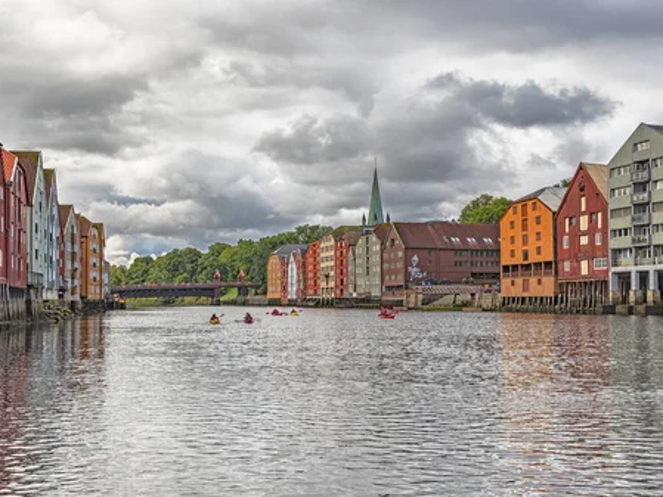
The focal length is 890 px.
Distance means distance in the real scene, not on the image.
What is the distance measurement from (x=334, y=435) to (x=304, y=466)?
11.4 feet

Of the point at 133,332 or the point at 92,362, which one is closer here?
the point at 92,362

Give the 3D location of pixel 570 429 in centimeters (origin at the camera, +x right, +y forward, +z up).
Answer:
(561, 2105, -426)

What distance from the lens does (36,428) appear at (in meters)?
20.9

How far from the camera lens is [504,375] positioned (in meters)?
35.0

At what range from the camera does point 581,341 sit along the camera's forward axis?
5813 centimetres

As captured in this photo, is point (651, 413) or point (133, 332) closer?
point (651, 413)

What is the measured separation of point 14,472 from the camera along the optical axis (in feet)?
52.1

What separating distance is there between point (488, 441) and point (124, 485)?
814 centimetres

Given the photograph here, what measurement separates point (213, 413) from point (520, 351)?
94.2 feet

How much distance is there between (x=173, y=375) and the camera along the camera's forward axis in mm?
35324

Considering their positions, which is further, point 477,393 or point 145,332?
point 145,332

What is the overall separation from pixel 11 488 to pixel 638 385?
73.5 feet

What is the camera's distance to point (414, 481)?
15.5 meters

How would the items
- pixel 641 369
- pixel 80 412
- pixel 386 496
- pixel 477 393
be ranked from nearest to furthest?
pixel 386 496 → pixel 80 412 → pixel 477 393 → pixel 641 369

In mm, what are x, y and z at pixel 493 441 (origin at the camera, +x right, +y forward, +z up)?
(3531, 19462, -4207)

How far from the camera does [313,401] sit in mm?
26479

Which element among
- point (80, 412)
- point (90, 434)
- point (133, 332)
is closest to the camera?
point (90, 434)

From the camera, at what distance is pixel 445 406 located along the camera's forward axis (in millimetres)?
25347

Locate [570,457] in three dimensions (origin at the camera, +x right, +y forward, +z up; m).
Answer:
(4.70, 17.61, -4.12)

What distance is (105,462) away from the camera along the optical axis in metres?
17.2

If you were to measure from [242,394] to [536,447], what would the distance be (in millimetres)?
12060

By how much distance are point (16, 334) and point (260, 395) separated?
44.8 metres
